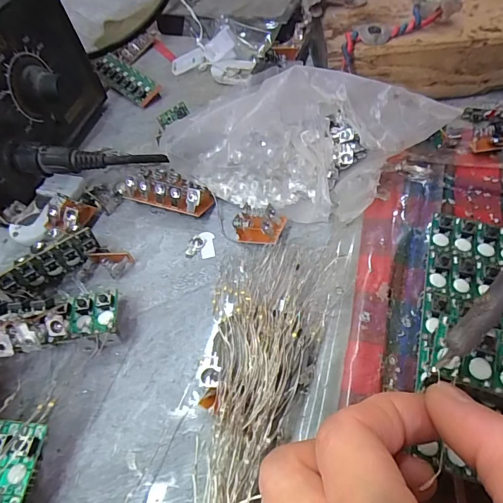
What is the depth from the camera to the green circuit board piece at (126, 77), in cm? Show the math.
Edge pixels: (95, 59), (154, 100)
Physical size across the view ≈ 5.5 cm
Size in the image = √((154 − 95)² + (100 − 59)²) = 72 px
Focal length ≈ 400 px
Depth = focal length × physical size / size in the image = 400 × 5.5 / 72 = 30.6 cm
